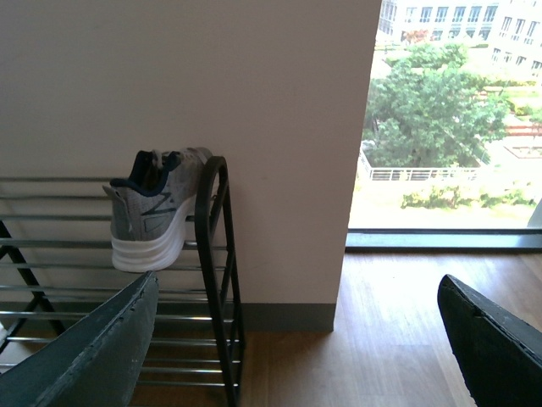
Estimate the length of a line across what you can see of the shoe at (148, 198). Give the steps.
Real size ≈ 16.3 cm
Edges: (125, 270), (163, 153)
Size in pixels = sqrt((163 - 125)^2 + (270 - 153)^2) = 123 px
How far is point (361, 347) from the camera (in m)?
0.896
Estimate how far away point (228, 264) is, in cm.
68.5
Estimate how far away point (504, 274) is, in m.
1.128
